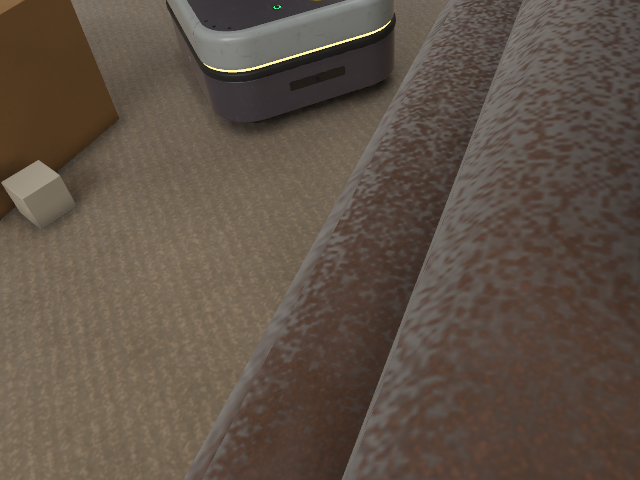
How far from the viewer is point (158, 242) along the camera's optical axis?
1.188 meters

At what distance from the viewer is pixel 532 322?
17.9 centimetres

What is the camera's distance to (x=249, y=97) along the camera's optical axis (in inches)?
52.56

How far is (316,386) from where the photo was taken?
0.283 m

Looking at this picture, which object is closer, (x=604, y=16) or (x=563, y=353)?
(x=563, y=353)

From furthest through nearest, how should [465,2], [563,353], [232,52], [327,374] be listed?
[232,52] → [465,2] → [327,374] → [563,353]

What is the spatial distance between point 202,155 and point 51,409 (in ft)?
2.136

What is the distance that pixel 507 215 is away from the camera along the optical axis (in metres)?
0.216

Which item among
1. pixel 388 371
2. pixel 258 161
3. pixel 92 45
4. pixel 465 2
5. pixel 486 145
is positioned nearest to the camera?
pixel 388 371

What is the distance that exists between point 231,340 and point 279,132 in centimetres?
58.6

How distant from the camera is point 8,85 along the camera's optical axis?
47.64 inches

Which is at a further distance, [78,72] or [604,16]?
[78,72]

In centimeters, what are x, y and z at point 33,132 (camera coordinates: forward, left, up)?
(129.4, 63.0, 23.6)

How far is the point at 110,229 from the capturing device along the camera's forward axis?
122.8 cm

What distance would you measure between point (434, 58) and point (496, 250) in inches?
12.41

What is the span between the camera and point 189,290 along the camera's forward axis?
43.04 inches

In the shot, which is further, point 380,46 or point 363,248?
point 380,46

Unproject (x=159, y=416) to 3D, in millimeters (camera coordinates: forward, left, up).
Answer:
(922, 251, -276)

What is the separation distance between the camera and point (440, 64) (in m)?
0.469

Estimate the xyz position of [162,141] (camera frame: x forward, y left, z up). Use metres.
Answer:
(1.424, 0.381, 0.238)

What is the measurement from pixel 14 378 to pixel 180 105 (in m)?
0.802

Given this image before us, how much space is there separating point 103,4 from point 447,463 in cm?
217.6

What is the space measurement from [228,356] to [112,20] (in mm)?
1394
